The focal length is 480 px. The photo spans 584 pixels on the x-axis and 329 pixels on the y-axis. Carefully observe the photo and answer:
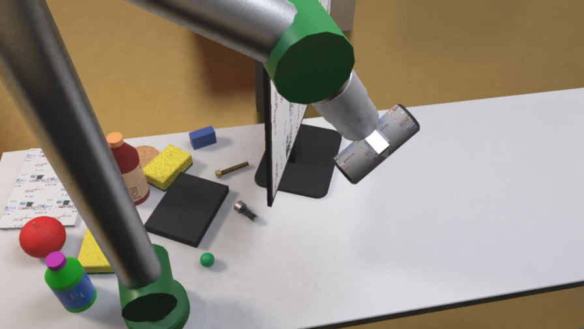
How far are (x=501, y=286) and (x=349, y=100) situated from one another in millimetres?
582

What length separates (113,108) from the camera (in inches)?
100.00

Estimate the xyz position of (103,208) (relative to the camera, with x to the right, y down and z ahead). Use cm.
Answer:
(-23.1, 5.4, 59.0)

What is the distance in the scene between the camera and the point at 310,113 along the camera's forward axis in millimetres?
2544

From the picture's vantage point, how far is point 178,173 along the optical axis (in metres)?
1.076

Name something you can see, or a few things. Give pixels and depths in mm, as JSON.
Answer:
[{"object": "ball", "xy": [207, 260], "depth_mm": 924}, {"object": "block", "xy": [203, 138], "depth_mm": 1140}, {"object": "bottle", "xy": [69, 282], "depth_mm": 809}, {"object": "box", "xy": [187, 209], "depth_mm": 1010}]

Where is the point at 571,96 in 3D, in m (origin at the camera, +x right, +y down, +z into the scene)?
(0.767, -0.187, 1.318)

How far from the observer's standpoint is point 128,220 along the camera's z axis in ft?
2.083

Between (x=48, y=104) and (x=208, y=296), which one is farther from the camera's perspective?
(x=208, y=296)

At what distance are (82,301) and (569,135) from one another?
3.851 feet

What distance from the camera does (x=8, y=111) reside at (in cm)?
251.1

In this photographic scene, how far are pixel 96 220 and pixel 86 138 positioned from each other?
13.7 centimetres

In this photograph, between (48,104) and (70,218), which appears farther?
(70,218)

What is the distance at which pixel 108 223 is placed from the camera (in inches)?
24.11

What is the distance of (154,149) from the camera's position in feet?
3.766

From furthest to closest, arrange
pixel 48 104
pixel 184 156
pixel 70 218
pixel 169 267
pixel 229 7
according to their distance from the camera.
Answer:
pixel 184 156 > pixel 70 218 > pixel 169 267 > pixel 48 104 > pixel 229 7

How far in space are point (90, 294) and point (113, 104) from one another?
187.6 cm

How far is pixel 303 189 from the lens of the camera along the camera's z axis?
3.499 ft
